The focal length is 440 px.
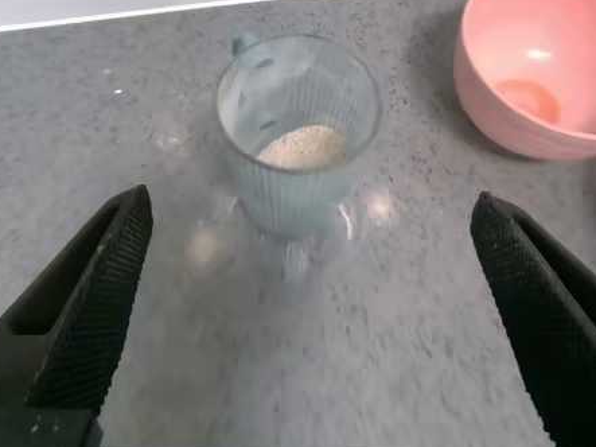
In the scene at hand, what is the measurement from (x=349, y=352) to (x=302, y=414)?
0.047 meters

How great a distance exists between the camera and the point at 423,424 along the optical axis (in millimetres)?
261

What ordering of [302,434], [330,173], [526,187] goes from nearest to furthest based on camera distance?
[330,173]
[302,434]
[526,187]

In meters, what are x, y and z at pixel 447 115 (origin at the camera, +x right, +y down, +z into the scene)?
(0.117, -0.085, 0.346)

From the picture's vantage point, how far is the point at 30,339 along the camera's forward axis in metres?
0.070

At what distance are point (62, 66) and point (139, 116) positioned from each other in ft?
0.283

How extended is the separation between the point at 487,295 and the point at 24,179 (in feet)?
1.102

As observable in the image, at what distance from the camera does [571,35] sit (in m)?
0.328

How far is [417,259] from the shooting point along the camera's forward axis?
0.300 meters

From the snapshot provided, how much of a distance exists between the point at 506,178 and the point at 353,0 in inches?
8.08

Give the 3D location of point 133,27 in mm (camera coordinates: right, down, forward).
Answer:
(-142, -170, 367)

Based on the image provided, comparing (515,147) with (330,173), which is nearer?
(330,173)

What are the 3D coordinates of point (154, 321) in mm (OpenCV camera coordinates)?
(-93, 63, 275)

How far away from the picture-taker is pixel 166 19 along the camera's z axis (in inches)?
14.66

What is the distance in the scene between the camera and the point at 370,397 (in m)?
0.265

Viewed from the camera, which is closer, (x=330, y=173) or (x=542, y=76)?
(x=330, y=173)

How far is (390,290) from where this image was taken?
0.291 meters

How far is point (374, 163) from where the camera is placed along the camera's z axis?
1.072 feet

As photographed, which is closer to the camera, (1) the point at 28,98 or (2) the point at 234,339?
(2) the point at 234,339

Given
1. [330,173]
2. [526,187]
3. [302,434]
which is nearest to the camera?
[330,173]

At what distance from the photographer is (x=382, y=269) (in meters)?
0.296

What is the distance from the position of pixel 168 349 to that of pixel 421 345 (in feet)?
0.523

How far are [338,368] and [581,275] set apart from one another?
0.654ft
